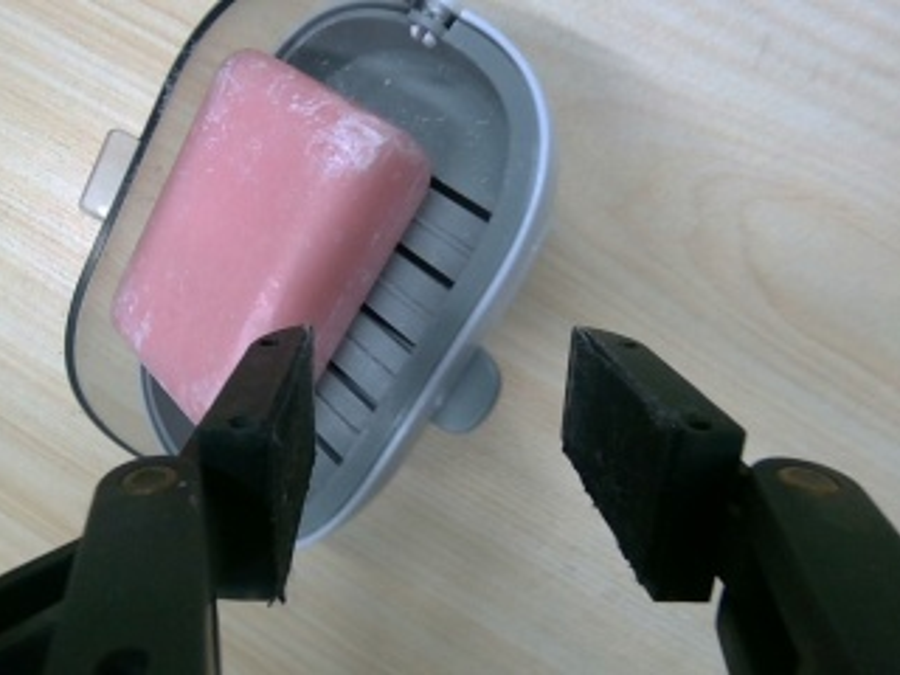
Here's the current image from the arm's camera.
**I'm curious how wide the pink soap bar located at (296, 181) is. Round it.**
Measured across, the pink soap bar located at (296, 181) comes to 0.06 m.

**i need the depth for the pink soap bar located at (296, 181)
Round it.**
The z-distance from the camera to the pink soap bar located at (296, 181) is 0.13 m.

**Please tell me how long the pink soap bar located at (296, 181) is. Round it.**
Physically, the pink soap bar located at (296, 181) is about 0.08 m in length.

